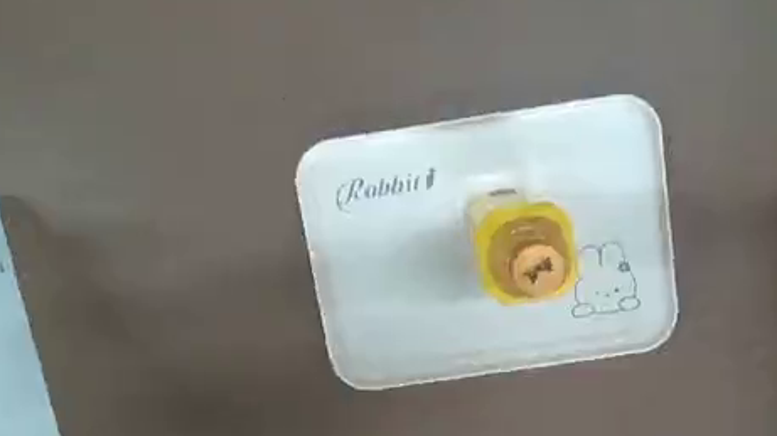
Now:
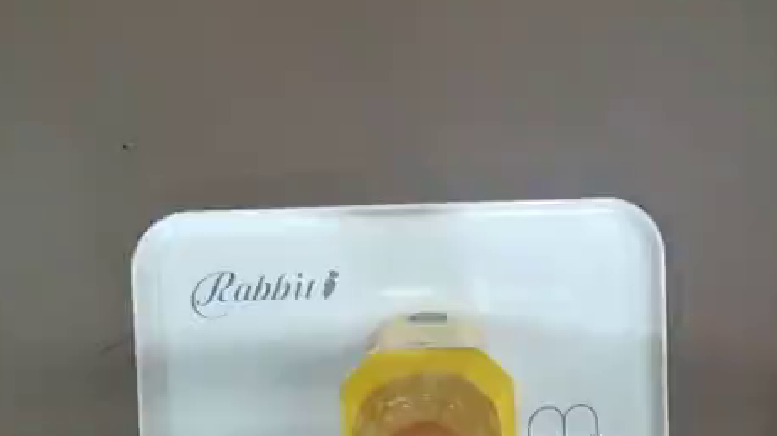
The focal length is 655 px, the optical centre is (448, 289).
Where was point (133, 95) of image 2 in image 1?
[276, 61]
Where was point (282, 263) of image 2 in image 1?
[395, 168]
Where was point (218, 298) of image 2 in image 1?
[354, 198]
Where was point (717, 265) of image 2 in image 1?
[699, 133]
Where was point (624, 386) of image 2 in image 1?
[640, 225]
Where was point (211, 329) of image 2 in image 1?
[354, 220]
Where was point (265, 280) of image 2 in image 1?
[385, 181]
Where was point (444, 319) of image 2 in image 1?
[513, 192]
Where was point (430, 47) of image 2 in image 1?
out of view
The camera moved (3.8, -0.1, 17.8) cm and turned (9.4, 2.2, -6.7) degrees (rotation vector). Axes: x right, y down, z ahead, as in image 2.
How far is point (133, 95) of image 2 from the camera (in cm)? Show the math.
Same point in image 1: (276, 61)
Lens distortion: small
Corrected for the turn = (276, 61) rotated by (-9.4, -2.2, 6.7) degrees = (278, 155)
Disparity in x = 278 - 133 = 145 px
Pixels from centre = 278 - 448 = -170 px
Depth = (focal length × move right - pixels from centre × move ahead) / disparity = (655 × 3.8 - (-170) × 17.8) / 145 = (2489 - (-3026)) / 145 = 5515 / 145 = 38.0 cm
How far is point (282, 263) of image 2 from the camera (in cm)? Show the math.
Same point in image 1: (395, 168)
Lens distortion: small
Corrected for the turn = (395, 168) rotated by (-9.4, -2.2, 6.7) degrees = (379, 270)
Disparity in x = 379 - 282 = 97 px
Pixels from centre = 379 - 448 = -69 px
Depth = (focal length × move right - pixels from centre × move ahead) / disparity = (655 × 3.8 - (-69) × 17.8) / 97 = (2489 - (-1228.2)) / 97 = 3717.2 / 97 = 38.3 cm
